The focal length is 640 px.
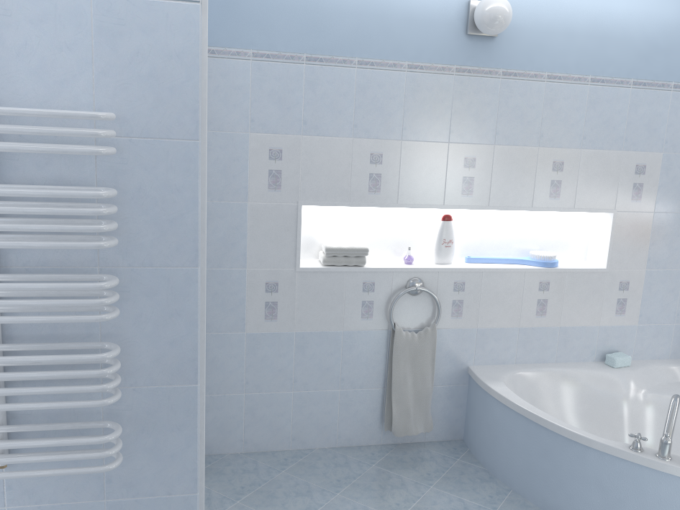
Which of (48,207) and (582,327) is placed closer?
(48,207)

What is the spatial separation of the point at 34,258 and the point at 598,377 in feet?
9.97

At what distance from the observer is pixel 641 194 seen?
3.55m

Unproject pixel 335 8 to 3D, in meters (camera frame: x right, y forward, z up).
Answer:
(-0.02, 3.02, 1.17)

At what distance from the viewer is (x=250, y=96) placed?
303 centimetres

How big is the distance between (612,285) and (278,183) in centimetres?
200

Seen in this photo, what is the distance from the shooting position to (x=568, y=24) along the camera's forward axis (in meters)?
3.27

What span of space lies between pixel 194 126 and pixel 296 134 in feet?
4.93

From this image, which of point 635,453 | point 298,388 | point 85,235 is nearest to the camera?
point 85,235

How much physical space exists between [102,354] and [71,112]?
580 millimetres

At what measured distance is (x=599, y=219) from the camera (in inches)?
144

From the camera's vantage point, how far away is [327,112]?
10.2ft

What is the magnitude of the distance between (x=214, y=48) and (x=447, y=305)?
1756mm

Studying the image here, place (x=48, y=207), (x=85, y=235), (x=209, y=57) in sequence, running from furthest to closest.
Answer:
1. (x=209, y=57)
2. (x=85, y=235)
3. (x=48, y=207)

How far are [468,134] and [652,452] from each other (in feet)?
5.59

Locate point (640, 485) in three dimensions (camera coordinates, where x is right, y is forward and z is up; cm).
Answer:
(126, 266, -97)

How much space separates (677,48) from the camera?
342 cm

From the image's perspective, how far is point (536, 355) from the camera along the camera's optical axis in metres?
3.63

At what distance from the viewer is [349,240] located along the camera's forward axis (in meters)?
3.47

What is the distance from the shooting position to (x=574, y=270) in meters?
3.56

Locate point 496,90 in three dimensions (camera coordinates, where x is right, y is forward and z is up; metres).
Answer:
(0.80, 3.26, 0.84)

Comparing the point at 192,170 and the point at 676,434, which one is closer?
the point at 192,170
